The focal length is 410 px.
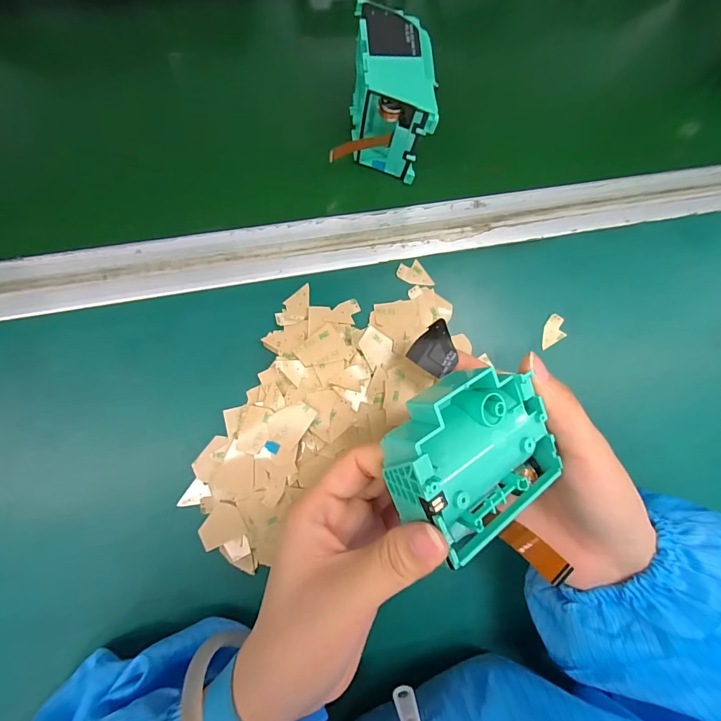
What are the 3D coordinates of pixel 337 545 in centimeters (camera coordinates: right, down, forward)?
(-1.0, 8.1, 18.1)

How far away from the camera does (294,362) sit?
10.07 inches

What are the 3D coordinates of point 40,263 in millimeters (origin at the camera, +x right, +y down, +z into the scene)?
(-201, -61, 257)

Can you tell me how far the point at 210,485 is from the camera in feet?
0.849

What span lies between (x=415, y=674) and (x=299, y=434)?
0.170 m

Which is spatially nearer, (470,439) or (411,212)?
(470,439)

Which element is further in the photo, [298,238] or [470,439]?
[298,238]

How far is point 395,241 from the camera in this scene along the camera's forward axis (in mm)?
282

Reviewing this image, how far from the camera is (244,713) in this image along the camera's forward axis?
0.176 metres

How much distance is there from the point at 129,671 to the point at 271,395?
0.156 metres

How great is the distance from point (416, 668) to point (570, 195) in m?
0.345

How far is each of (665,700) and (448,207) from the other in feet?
1.018

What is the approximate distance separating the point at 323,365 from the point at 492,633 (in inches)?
8.12

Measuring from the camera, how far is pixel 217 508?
25.5cm

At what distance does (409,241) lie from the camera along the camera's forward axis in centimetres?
28.3

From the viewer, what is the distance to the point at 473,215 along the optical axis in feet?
0.949

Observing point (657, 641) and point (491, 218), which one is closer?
point (657, 641)

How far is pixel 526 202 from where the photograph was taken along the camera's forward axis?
294mm

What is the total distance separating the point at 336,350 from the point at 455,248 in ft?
0.375

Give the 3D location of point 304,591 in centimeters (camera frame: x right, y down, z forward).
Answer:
(-2.3, 9.7, 17.3)

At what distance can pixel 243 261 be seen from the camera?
0.882 feet

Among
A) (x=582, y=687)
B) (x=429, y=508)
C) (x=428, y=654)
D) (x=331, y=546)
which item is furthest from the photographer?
(x=428, y=654)

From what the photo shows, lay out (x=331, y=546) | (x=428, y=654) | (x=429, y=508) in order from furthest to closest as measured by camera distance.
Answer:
(x=428, y=654), (x=331, y=546), (x=429, y=508)
